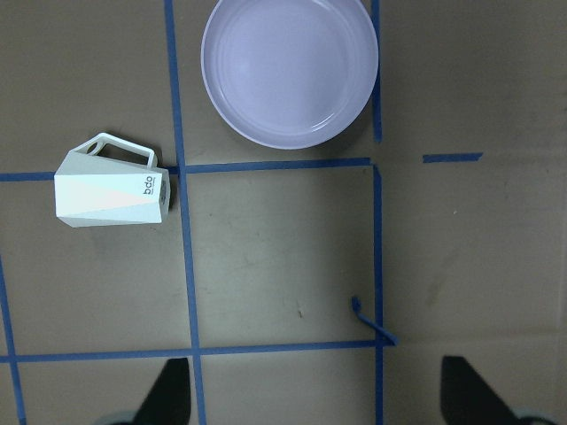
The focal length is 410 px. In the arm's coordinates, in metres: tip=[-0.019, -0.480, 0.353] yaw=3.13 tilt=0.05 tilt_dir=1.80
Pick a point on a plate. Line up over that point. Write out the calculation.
Plate: pixel (290, 65)
Where the gripper would land: (292, 215)
Gap right in the image ≈ -0.002 m
Gap up in the image ≈ 0.179 m
Image right, in the arm's axes = (cos(yaw), sin(yaw)) = (cos(3.13), sin(3.13)) = (-1.000, 0.012)
Image up, in the arm's axes = (-sin(yaw), cos(yaw)) = (-0.012, -1.000)
Move = gap right × image right + gap up × image up = -0.002 × (-1.000, 0.012) + 0.179 × (-0.012, -1.000) = (0.000, -0.179) m
Goal = tip + move = (-0.019, -0.480) + (0.000, -0.179) = (-0.019, -0.659) m
Length of the move = √(0.000² + (-0.179)²) = 0.179 m
Lined up to begin with (within 0.02 m)? 0.179 ≥ 0.02, so no
